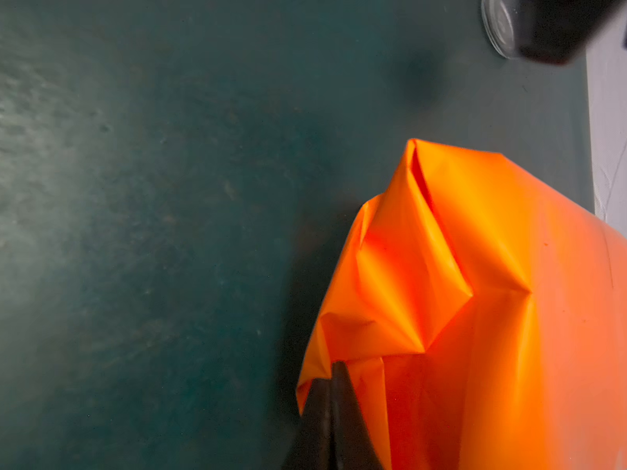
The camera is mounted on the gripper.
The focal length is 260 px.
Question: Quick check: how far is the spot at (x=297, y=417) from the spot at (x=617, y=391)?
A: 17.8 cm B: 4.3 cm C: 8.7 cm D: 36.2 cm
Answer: A

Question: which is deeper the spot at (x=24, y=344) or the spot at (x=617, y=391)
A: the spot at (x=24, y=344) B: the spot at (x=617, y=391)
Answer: B

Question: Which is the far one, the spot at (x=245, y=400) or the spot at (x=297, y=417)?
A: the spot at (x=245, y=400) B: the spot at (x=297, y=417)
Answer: A

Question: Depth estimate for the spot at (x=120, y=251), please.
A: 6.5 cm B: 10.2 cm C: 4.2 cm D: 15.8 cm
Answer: B

